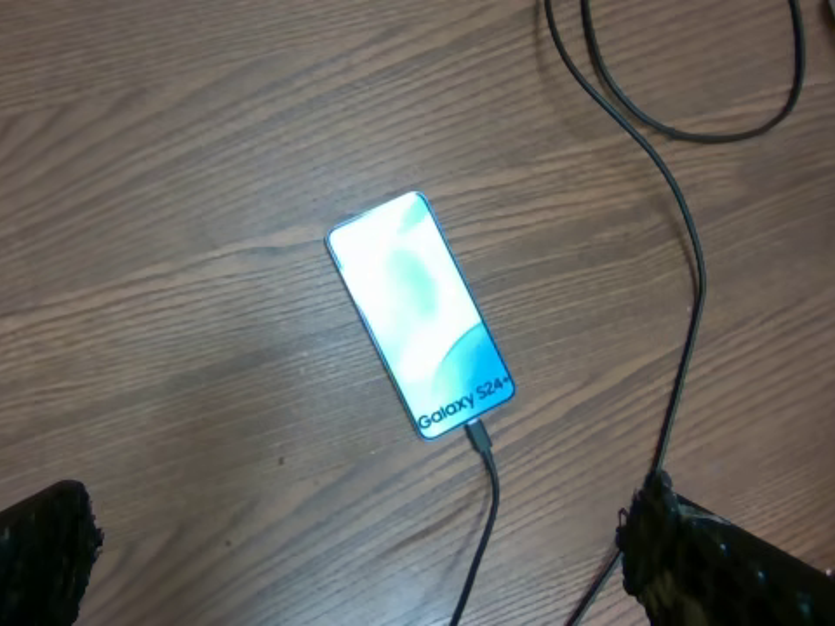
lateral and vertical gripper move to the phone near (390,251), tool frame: Right: 14 mm and down: 59 mm
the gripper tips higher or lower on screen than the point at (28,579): Higher
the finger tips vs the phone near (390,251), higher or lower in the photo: Lower
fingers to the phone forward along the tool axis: 293 mm
